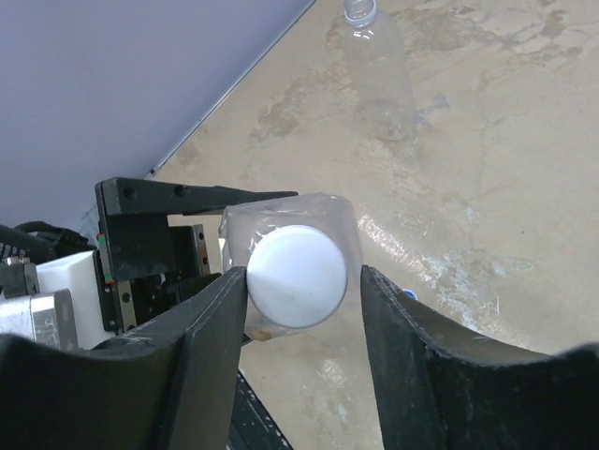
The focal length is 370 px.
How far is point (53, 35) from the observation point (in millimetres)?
528

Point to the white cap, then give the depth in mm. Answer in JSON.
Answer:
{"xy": [298, 277], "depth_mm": 135}

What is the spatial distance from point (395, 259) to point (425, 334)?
38.6 centimetres

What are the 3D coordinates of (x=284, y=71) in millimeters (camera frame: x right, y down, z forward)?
(-39, -285, 659)

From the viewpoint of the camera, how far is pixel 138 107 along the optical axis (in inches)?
26.15

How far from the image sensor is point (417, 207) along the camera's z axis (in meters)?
0.468

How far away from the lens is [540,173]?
1.393 feet

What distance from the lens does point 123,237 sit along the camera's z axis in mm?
219

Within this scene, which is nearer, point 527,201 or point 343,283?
point 343,283

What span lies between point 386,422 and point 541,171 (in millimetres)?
431

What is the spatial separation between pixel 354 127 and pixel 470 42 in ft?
0.670

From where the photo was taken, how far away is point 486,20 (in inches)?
20.89

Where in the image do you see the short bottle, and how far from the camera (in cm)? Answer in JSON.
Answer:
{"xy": [379, 75], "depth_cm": 41.0}

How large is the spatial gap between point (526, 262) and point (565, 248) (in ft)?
0.134

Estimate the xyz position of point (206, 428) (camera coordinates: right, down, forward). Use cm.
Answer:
(-2.4, 4.7, 8.7)

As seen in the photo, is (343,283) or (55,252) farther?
(55,252)

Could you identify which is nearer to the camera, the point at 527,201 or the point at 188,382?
the point at 188,382

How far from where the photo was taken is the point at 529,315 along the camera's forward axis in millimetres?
378

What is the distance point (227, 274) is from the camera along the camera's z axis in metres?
0.133
